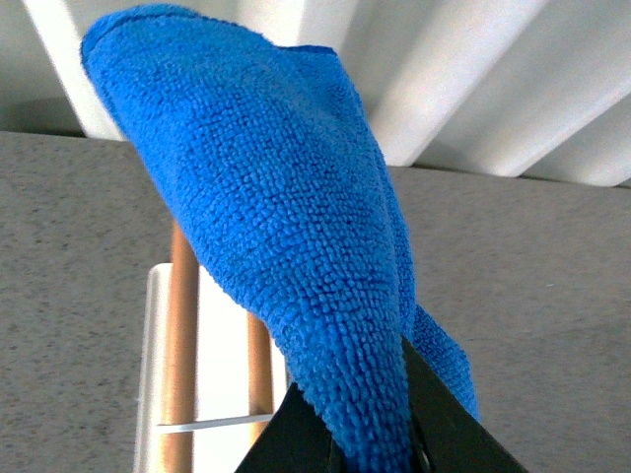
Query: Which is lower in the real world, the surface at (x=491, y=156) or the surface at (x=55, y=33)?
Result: The surface at (x=491, y=156).
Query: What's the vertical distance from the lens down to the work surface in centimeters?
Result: Around 32.8 centimeters.
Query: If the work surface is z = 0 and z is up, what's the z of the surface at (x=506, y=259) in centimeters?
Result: Around 0.0 centimeters.
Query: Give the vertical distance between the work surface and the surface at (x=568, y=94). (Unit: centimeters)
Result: Around 12.4 centimeters.
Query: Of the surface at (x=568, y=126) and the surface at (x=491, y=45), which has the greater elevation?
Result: The surface at (x=491, y=45).
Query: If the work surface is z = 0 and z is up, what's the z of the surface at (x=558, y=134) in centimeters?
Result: Around 9.0 centimeters.
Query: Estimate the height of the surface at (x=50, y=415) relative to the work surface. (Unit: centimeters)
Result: Around 0.0 centimeters.
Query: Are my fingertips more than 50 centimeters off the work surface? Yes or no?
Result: No.
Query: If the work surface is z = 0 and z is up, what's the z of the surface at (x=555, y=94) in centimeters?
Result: Around 11.8 centimeters.
